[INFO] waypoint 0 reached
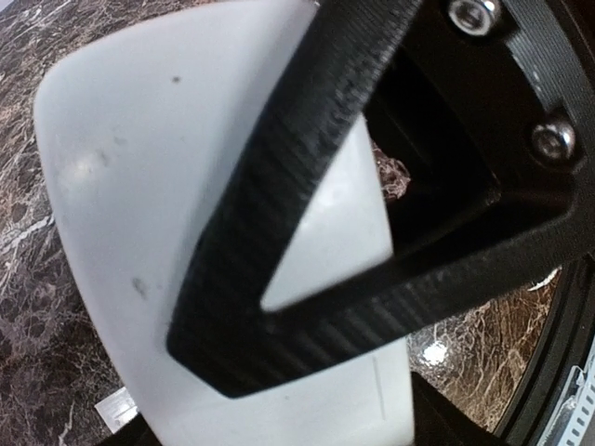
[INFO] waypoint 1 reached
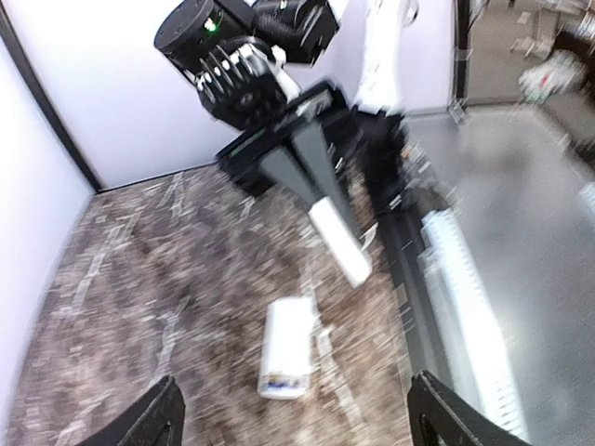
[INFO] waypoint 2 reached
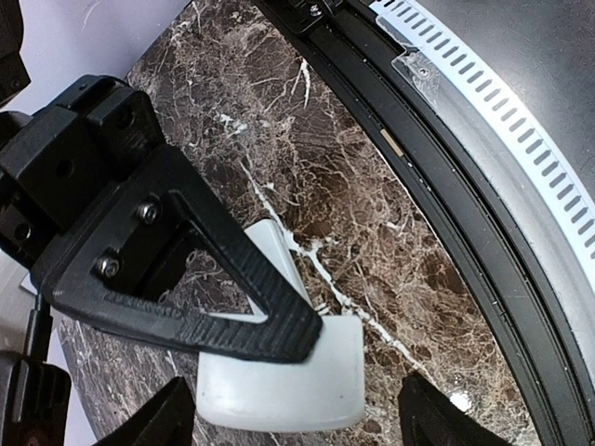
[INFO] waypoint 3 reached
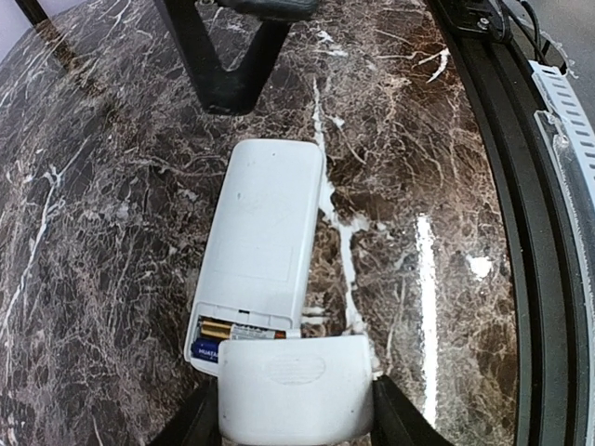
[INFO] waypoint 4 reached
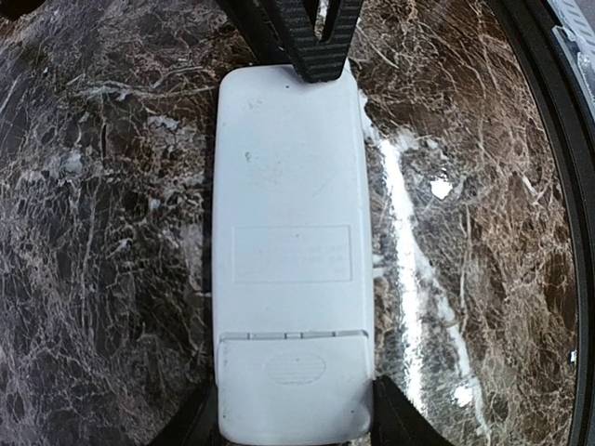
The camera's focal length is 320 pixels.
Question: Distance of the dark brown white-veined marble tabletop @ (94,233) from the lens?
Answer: ~0.120 m

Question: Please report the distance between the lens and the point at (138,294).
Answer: ~0.116 m

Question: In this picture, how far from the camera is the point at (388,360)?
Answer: ~0.112 m

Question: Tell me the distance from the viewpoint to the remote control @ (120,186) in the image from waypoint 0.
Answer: ~0.041 m

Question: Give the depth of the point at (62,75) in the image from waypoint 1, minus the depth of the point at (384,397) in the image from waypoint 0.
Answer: 0.548 m

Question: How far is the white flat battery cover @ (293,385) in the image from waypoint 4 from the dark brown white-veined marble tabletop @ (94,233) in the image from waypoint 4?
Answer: ~0.102 m

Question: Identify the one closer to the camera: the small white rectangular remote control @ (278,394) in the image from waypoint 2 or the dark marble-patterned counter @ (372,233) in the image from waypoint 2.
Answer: the small white rectangular remote control

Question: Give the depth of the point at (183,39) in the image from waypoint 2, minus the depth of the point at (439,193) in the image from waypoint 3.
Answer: 0.224 m

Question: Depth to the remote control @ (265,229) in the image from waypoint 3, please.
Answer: ~0.159 m

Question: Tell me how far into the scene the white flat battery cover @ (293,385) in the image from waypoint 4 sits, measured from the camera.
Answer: ~0.090 m

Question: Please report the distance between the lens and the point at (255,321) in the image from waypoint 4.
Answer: ~0.097 m

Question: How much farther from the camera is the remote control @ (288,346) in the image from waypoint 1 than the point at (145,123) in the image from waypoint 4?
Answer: 0.251 m

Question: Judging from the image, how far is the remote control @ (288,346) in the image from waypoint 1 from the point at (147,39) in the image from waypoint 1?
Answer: ~0.670 m

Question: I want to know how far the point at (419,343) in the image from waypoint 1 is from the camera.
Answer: ~0.360 m

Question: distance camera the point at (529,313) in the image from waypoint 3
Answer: ~0.142 m

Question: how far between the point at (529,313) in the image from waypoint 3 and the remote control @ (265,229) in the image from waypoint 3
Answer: ~0.158 m

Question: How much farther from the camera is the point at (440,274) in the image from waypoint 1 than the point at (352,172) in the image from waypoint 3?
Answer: 0.227 m

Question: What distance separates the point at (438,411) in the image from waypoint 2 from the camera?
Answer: ~0.065 m

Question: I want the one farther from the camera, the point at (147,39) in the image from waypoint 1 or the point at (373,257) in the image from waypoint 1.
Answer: the point at (147,39) in the image from waypoint 1

